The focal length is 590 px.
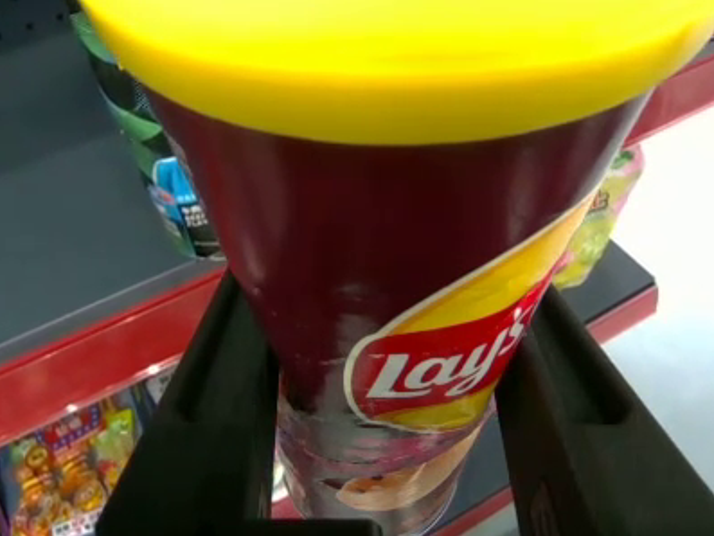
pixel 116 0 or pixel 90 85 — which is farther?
pixel 90 85

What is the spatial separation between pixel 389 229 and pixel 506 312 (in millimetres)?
25

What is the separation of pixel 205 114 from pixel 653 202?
5.816 ft

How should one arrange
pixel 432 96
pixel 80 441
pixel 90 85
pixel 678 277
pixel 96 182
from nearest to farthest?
1. pixel 432 96
2. pixel 96 182
3. pixel 90 85
4. pixel 80 441
5. pixel 678 277

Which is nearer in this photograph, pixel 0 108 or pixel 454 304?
pixel 454 304

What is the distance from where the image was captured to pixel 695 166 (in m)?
1.67

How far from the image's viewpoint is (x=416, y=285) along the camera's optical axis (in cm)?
6.1

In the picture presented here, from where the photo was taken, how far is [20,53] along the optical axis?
449 millimetres

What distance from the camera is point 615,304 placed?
31.08 inches

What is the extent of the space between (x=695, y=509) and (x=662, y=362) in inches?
57.62

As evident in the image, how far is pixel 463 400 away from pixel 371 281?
0.116 ft

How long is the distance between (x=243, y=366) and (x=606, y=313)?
779 mm

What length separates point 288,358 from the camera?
0.08m

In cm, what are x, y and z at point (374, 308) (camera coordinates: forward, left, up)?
(6.4, -0.2, -0.5)

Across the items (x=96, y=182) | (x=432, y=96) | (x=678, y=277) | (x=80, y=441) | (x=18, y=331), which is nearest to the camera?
(x=432, y=96)

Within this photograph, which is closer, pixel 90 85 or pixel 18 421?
pixel 18 421

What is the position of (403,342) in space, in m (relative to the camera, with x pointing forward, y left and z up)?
(0.070, -0.005, -0.009)

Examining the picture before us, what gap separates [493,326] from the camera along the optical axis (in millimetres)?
73

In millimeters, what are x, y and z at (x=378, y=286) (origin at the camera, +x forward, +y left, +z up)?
(61, -2, -2)

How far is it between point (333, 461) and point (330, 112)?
0.07 m

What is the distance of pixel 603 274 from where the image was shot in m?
0.82

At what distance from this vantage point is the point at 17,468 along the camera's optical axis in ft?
2.01

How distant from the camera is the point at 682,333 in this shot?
4.602ft
